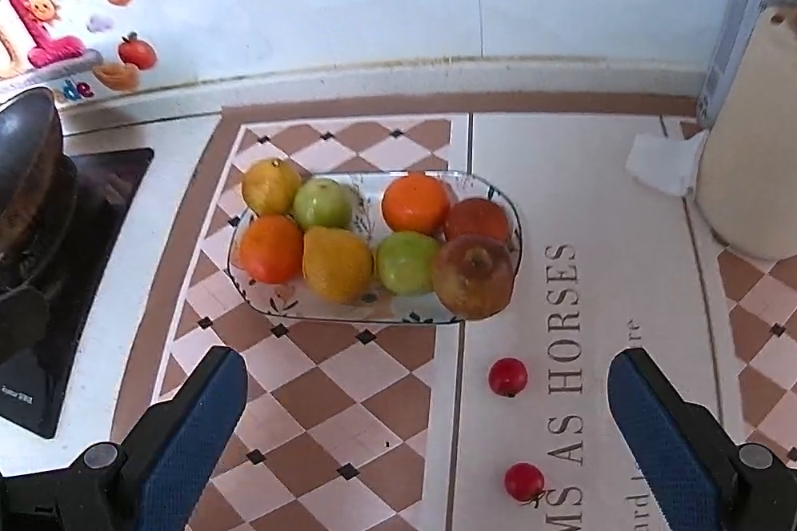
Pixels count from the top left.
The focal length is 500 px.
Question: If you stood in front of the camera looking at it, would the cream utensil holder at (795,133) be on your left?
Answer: Yes.

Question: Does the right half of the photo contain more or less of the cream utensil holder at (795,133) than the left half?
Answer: More.

